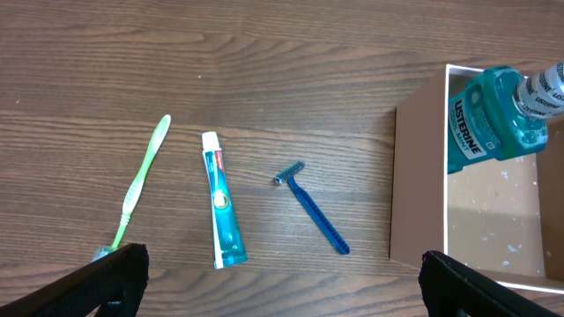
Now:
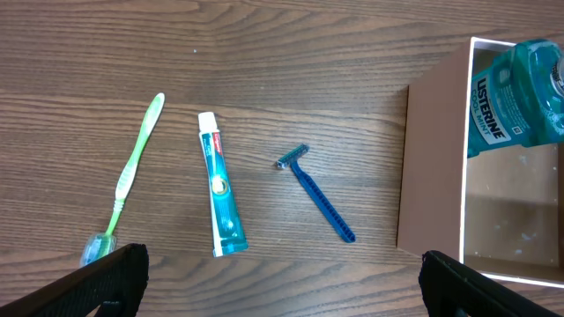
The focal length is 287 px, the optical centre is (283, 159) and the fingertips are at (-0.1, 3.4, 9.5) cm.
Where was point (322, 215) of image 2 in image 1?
[318, 228]
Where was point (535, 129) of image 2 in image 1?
[505, 143]
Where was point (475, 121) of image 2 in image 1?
[455, 139]
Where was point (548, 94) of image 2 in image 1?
[513, 113]
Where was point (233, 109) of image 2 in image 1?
[234, 129]
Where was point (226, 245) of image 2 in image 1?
[227, 257]
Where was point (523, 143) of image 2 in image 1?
[497, 156]
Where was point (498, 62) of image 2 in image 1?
[470, 85]
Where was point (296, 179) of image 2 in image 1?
[293, 194]
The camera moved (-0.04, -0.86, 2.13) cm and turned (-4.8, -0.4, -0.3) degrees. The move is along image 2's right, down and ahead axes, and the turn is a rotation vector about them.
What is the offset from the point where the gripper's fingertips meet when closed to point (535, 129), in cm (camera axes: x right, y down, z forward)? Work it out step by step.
In image 1: (505, 143)
Lens distortion: small
Without the rotation = (505, 143) rotated by (4.8, 0.4, 0.3) degrees = (510, 120)
Parallax in x = 510 - 535 = -25 px
Pixels from centre = 510 - 283 = 227 px
Depth = (focal length × move right - pixels from centre × move ahead) / parallax = (287 × (-0.04) - 227 × 2.13) / (-25) = (-11.48 - 483.51) / (-25) = -494.99 / (-25) = 19.8 cm
Right of the camera ≈ 17.6 cm
Down from the camera ≈ -2.1 cm
From the fingertips = (right, down, depth) - fingertips = (17.6, -2.1, 19.8) - (-0.1, 3.4, 9.5) = (17.7, -5.5, 10.3) cm
Between the fingers? no
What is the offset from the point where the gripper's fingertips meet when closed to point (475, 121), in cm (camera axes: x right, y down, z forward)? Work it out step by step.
In image 1: (455, 139)
Lens distortion: small
Without the rotation = (455, 139) rotated by (4.8, 0.4, 0.3) degrees = (460, 115)
Parallax in x = 460 - 475 = -15 px
Pixels from centre = 460 - 283 = 177 px
Depth = (focal length × move right - pixels from centre × move ahead) / parallax = (287 × (-0.04) - 177 × 2.13) / (-15) = (-11.48 - 377.01) / (-15) = -388.49 / (-15) = 25.9 cm
Right of the camera ≈ 17.5 cm
Down from the camera ≈ -3.4 cm
From the fingertips = (right, down, depth) - fingertips = (17.5, -3.4, 25.9) - (-0.1, 3.4, 9.5) = (17.6, -6.8, 16.4) cm
Between the fingers? no
